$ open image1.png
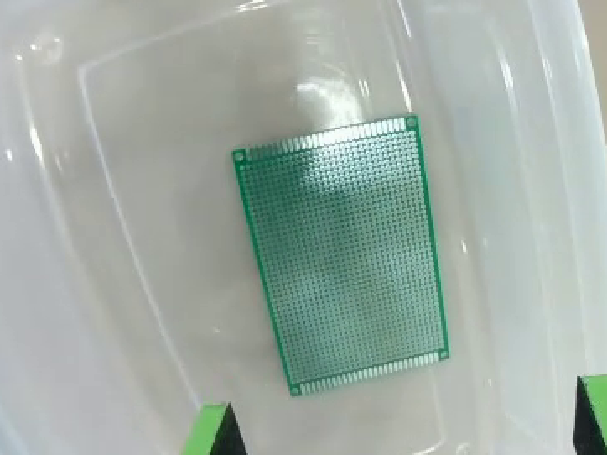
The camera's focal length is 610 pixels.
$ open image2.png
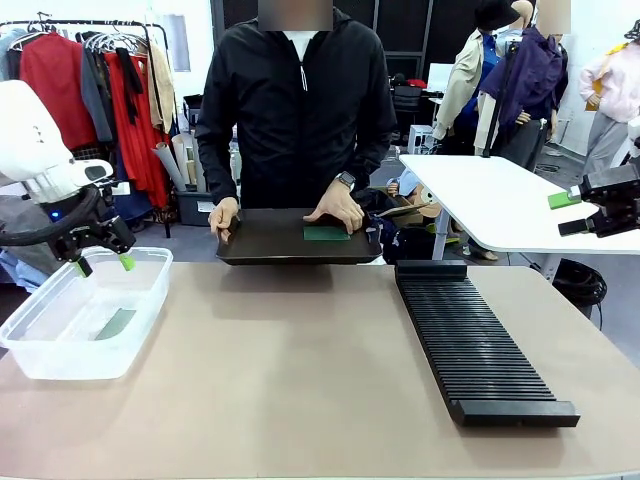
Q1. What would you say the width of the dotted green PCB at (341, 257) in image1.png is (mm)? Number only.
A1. 81

